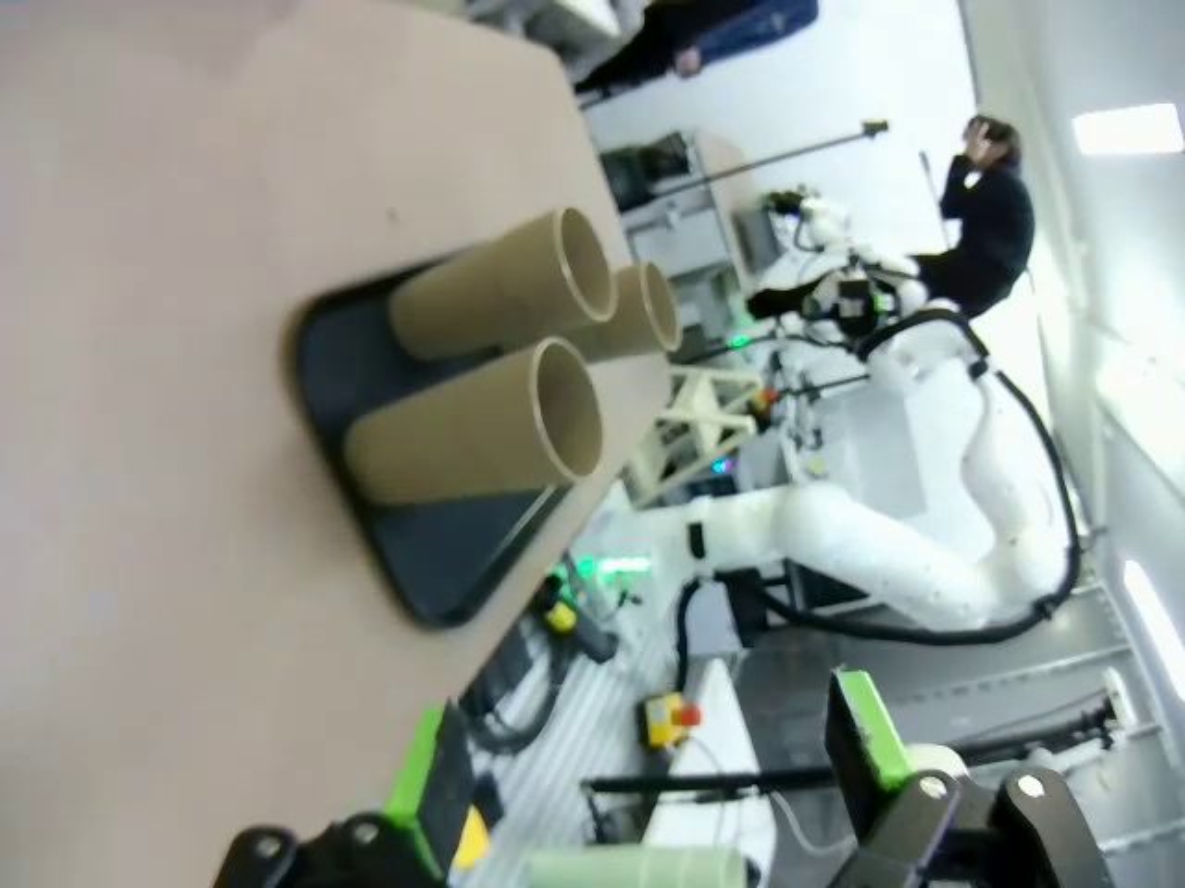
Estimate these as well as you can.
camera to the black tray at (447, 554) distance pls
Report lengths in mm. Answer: 510 mm
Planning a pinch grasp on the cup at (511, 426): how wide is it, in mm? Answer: 72 mm
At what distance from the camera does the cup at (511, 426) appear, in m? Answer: 0.361 m
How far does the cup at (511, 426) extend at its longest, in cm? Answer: 16.7 cm
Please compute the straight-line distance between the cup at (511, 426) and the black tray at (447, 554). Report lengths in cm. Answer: 18.8 cm
